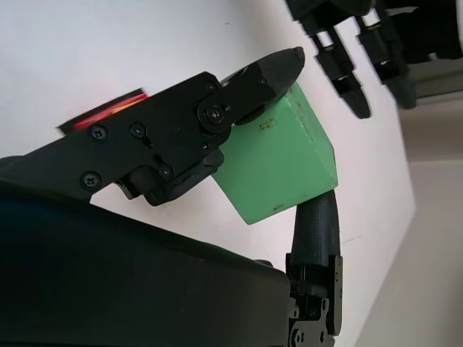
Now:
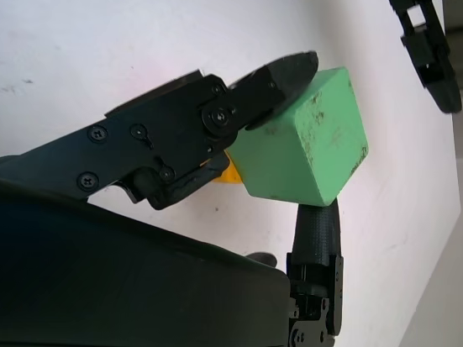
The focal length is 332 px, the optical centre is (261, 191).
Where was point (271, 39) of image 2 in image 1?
[212, 57]
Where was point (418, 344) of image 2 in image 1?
[383, 332]
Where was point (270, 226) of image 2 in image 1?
[220, 220]
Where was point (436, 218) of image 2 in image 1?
[393, 213]
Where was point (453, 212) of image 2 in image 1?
[411, 207]
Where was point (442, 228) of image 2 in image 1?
[401, 222]
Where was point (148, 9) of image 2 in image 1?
[95, 38]
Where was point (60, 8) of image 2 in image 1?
[18, 40]
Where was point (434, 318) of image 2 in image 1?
[397, 308]
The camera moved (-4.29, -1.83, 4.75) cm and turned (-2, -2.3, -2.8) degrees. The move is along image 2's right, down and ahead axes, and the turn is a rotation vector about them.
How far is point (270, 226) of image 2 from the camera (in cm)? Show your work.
Same point in image 1: (220, 220)
Lens distortion: small
Corrected for the turn = (220, 220) rotated by (2, 2.3, 2.8) degrees = (232, 207)
Disparity in x = 232 - 270 = -38 px
Pixels from centre = 232 - 261 = -29 px
Depth = (focal length * move right - pixels from centre * move ahead) / disparity = (332 * (-4.29) - (-29) * 4.75) / (-38) = (-1424.28 - (-137.75)) / (-38) = -1286.53 / (-38) = 33.9 cm
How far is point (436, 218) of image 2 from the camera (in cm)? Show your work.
Same point in image 1: (393, 213)
Lens distortion: small
Corrected for the turn = (393, 213) rotated by (2, 2.3, 2.8) degrees = (407, 209)
Disparity in x = 407 - 436 = -29 px
Pixels from centre = 407 - 261 = 146 px
Depth = (focal length * move right - pixels from centre * move ahead) / disparity = (332 * (-4.29) - 146 * 4.75) / (-29) = (-1424.28 - 693.5) / (-29) = -2117.78 / (-29) = 73.0 cm
